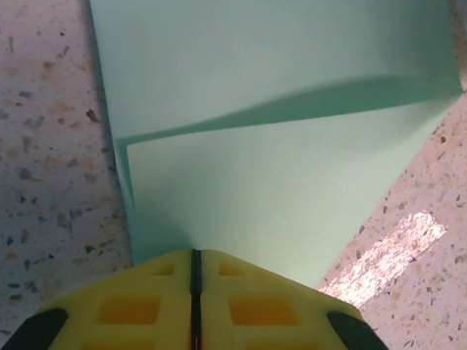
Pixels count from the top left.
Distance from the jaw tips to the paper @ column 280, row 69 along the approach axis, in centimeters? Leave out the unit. 3.3
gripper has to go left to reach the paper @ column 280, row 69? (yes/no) no
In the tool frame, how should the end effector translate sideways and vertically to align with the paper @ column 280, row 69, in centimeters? right: 2.2; up: 4.0
